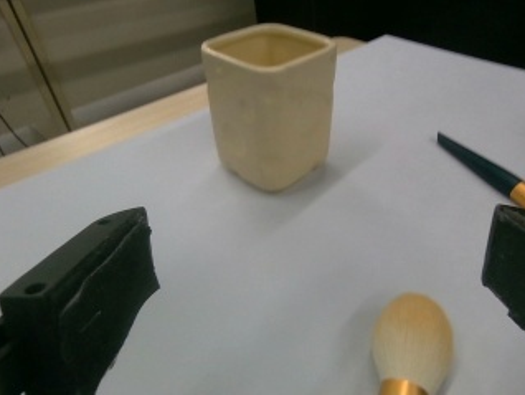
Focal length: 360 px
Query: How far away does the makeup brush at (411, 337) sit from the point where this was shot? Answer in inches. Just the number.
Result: 6.6
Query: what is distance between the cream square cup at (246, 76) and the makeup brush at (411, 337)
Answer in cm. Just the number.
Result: 18.0
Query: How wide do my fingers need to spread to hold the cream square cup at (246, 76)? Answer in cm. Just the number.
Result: 9.4
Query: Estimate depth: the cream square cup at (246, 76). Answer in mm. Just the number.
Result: 235
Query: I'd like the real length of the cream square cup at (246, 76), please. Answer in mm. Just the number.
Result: 138
